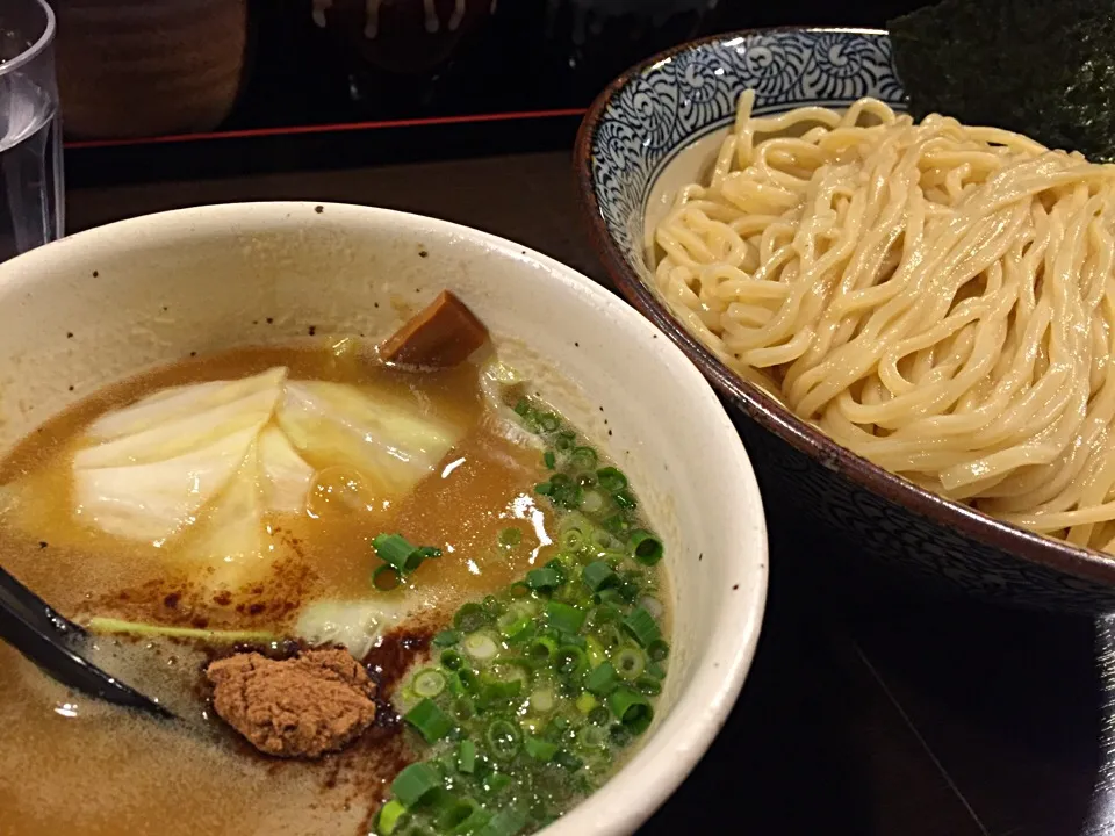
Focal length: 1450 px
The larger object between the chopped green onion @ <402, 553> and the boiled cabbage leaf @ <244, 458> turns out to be the boiled cabbage leaf.
